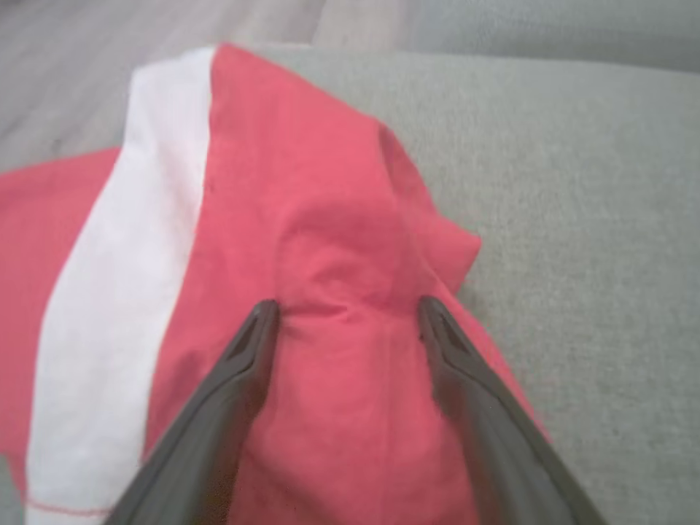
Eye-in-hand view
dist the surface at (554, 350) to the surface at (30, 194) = 19.6cm
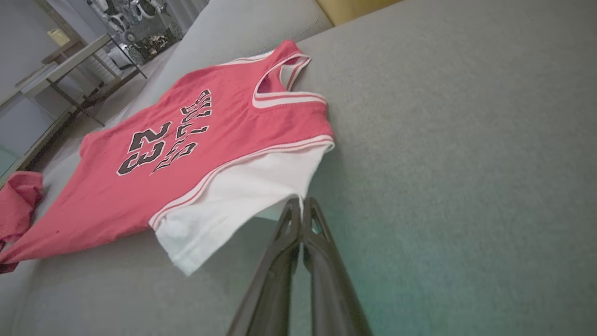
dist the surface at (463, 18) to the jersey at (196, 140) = 34.7cm
